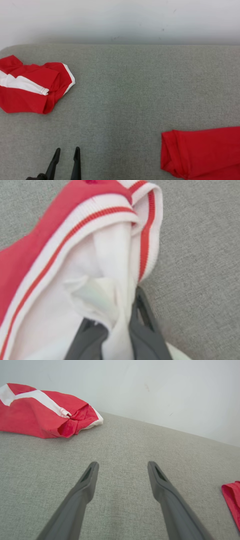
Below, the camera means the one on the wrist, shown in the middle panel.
(1) Is the spot at (0, 191) nearer the camera than the spot at (168, 321) is?
Options: No | Yes
Solution: No
(2) For this image, determine the depth of the spot at (218, 357).
Options: 8cm | 16cm | 33cm
Solution: 16cm
(3) What's the depth to the spot at (209, 260)?
Options: 18cm | 31cm
Solution: 18cm
(4) distance from camera to the spot at (201, 349)?
Options: 29cm | 16cm | 9cm
Solution: 16cm
(5) What is the distance between the camera and the spot at (233, 204)?
Options: 20cm | 11cm
Solution: 20cm
(6) Kindly provide the distance between the spot at (218, 357) and the spot at (170, 211).
Options: 7cm | 11cm | 4cm | 2cm
Solution: 11cm
(7) camera to the spot at (170, 211) distance pls
Options: 13cm | 20cm | 8cm
Solution: 20cm
